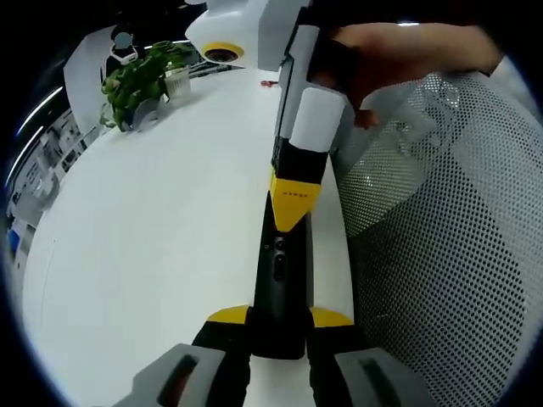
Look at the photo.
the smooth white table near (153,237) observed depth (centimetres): 16
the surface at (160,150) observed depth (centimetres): 28
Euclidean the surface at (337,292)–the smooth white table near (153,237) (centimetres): 20
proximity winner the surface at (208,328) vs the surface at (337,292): surface at (208,328)
